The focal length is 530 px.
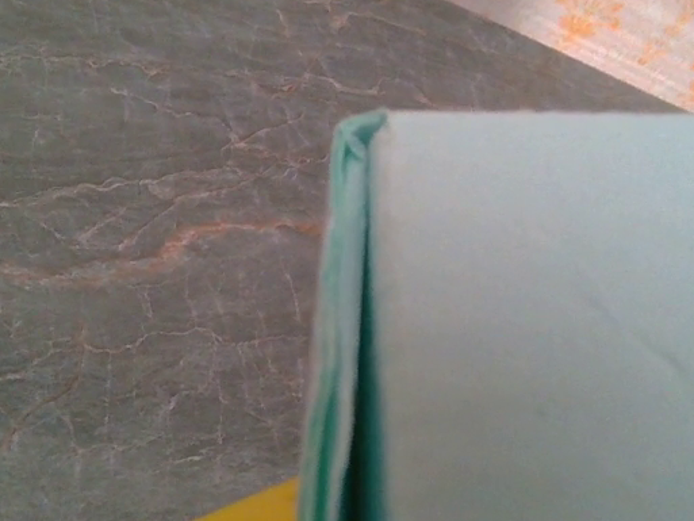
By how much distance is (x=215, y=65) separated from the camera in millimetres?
274

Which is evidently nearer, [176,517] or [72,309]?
[176,517]

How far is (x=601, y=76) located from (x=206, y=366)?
41.9cm

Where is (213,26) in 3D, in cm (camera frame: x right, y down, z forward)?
(-7.1, -12.4, 28.9)

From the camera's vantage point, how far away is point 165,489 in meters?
0.16

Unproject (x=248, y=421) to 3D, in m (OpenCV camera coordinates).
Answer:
(-0.035, 0.057, 0.185)

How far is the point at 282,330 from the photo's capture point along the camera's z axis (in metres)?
0.21

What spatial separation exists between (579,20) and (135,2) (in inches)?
13.03

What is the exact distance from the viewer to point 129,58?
253 mm

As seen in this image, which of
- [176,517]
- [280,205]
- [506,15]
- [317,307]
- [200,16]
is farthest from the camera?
[506,15]

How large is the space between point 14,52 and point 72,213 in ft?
0.28

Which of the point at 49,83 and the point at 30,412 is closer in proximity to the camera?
the point at 30,412

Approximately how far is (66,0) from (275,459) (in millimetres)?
232

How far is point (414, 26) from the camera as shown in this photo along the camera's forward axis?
371 millimetres

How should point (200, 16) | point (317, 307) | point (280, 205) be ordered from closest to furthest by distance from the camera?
point (317, 307)
point (280, 205)
point (200, 16)

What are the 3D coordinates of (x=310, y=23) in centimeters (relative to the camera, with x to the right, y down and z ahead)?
(-2.2, -14.2, 32.5)

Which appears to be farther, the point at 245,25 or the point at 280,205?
the point at 245,25

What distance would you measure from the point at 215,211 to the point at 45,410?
0.10 metres

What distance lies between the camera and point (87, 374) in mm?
173

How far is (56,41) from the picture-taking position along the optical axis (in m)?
0.24

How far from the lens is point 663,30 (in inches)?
16.80

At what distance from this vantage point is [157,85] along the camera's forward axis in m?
0.25

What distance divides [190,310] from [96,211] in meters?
0.05
